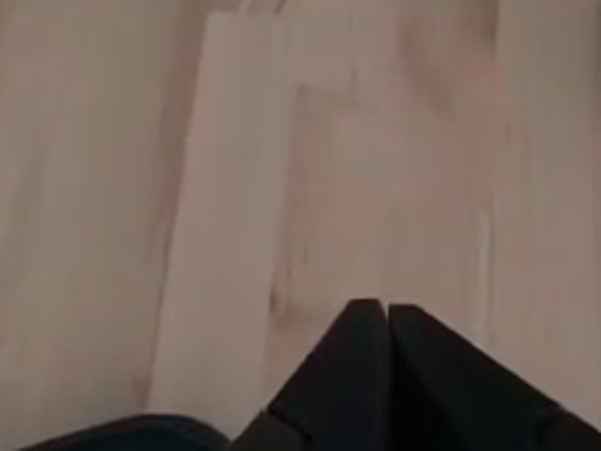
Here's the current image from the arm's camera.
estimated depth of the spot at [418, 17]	41.1 cm
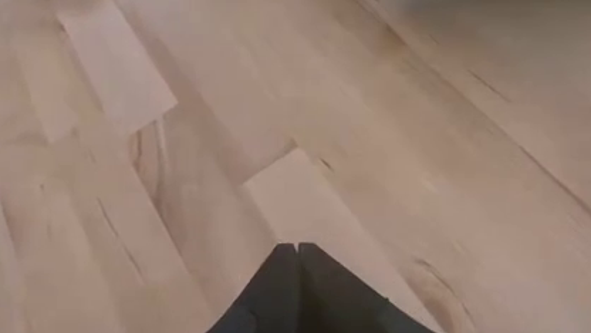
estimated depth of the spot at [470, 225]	23.9 cm
